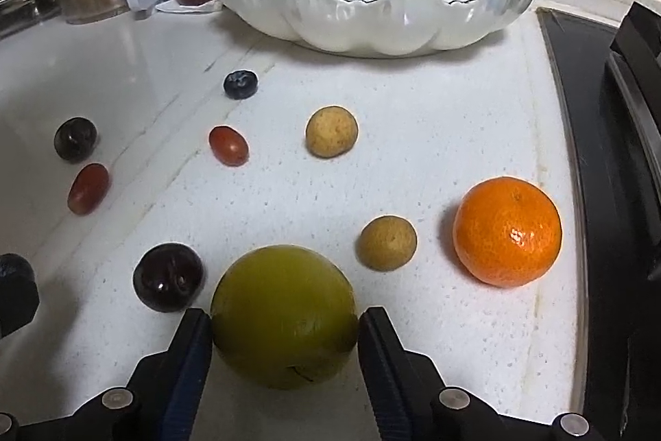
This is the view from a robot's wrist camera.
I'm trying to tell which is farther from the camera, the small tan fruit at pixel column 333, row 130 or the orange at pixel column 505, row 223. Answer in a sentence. The small tan fruit is more distant.
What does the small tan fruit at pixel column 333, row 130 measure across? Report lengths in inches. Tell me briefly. 1.0 inches or so.
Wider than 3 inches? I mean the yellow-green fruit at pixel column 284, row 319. No.
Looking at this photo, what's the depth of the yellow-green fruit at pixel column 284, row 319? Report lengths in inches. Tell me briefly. Roughly 4.4 inches from the viewpoint.
